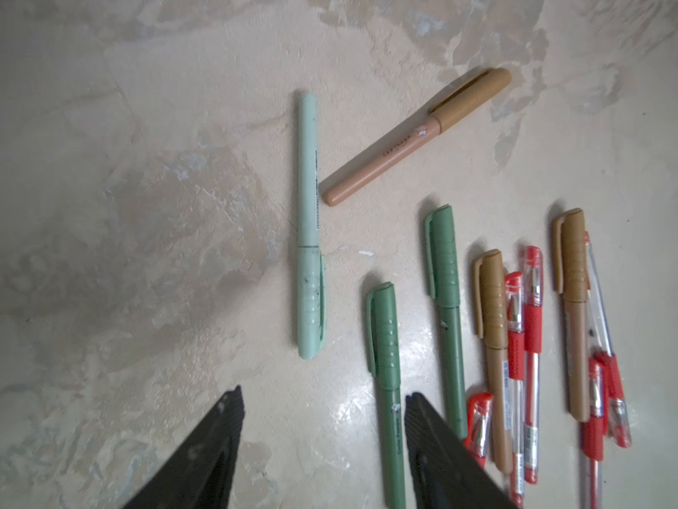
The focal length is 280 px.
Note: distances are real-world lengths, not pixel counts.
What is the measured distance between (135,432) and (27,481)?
54 millimetres

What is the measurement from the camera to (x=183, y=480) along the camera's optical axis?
0.059 metres

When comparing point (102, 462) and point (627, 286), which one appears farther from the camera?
point (627, 286)

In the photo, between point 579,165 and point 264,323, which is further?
point 579,165

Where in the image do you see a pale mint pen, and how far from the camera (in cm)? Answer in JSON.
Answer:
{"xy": [309, 197], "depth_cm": 16.0}

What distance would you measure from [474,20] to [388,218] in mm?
134

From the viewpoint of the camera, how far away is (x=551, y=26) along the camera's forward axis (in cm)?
20.0

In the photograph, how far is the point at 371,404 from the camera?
18.2cm

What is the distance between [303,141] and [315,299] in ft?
0.276

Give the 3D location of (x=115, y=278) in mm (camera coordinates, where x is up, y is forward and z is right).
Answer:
(-12, 144, -118)

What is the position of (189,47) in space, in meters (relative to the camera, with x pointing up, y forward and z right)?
(0.105, 0.147, -0.081)

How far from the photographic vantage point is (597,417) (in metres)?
0.213

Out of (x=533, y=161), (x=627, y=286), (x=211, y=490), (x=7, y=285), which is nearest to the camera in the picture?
(x=211, y=490)

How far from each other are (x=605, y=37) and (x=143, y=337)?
355 mm

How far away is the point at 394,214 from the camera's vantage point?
180 millimetres

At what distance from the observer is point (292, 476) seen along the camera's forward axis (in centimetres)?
17.2

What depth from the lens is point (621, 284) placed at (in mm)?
224

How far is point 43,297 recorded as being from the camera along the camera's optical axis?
0.137 m
